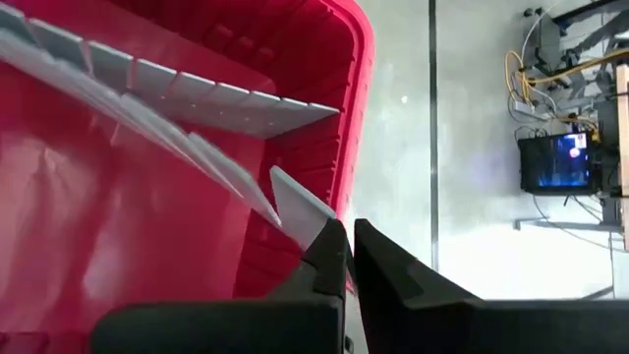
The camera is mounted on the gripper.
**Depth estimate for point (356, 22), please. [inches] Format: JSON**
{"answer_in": 14}

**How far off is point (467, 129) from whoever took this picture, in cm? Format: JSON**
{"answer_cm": 230}

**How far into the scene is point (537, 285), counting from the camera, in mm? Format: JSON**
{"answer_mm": 2766}

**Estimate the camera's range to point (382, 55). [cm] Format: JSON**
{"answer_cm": 182}

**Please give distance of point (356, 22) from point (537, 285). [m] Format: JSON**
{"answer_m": 3.24}

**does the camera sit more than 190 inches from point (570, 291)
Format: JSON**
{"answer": false}

